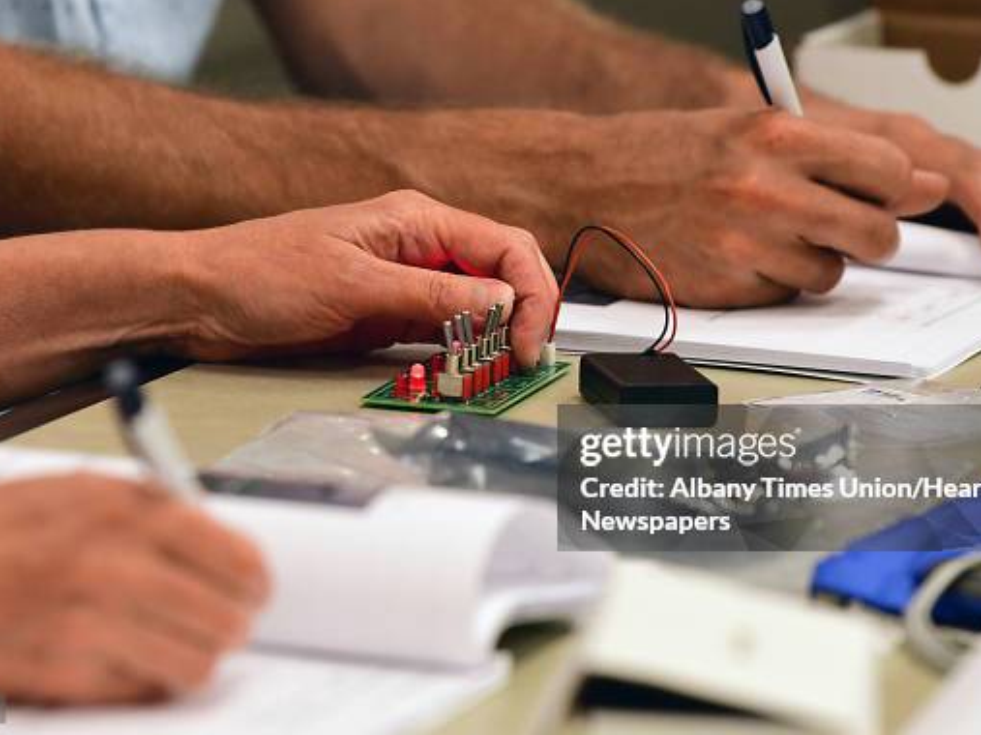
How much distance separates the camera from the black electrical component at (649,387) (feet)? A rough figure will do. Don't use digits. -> four feet
